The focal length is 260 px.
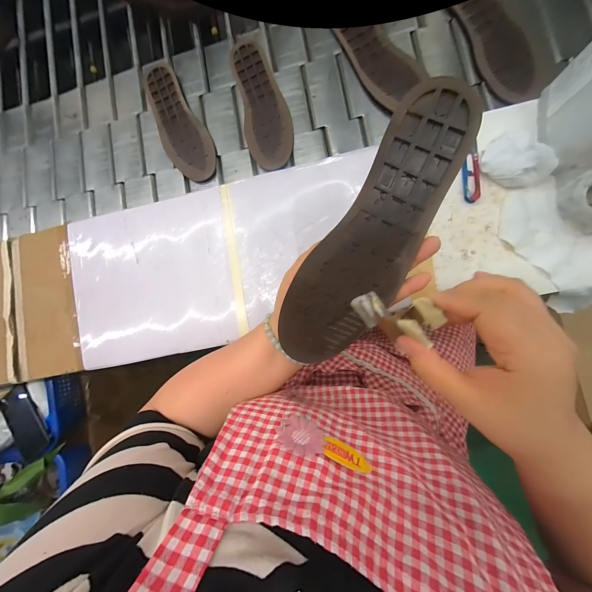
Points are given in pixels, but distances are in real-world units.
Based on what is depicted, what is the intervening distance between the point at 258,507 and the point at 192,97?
2.028 ft

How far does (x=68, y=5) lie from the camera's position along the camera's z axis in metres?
0.540

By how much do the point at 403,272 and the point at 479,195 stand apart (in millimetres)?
219

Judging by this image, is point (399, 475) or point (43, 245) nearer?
point (399, 475)

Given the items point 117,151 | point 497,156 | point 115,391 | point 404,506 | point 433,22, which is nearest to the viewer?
point 404,506

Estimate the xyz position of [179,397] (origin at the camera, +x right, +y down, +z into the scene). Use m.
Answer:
(-0.129, 0.113, 0.287)

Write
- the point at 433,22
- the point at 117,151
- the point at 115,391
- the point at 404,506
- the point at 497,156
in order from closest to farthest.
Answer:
the point at 404,506
the point at 497,156
the point at 433,22
the point at 117,151
the point at 115,391

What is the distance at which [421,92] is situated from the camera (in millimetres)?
198

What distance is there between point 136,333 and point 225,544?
346mm

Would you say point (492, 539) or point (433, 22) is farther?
point (433, 22)

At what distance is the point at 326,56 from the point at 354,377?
0.544 meters

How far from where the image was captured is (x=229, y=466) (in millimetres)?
187

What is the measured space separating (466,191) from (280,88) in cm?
35.8

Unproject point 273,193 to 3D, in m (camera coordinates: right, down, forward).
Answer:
(-0.034, -0.155, 0.392)

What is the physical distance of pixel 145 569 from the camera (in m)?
0.136

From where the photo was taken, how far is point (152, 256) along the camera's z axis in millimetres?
414

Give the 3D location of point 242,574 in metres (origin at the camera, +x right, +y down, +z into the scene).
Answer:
(-0.029, 0.149, 0.138)

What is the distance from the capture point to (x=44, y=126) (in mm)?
525

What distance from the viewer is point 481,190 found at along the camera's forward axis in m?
0.342

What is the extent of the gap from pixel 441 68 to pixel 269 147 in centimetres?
30.4

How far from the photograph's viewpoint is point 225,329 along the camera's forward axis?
0.391 meters

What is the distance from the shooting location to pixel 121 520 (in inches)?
6.47

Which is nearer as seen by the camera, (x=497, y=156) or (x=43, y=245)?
(x=497, y=156)
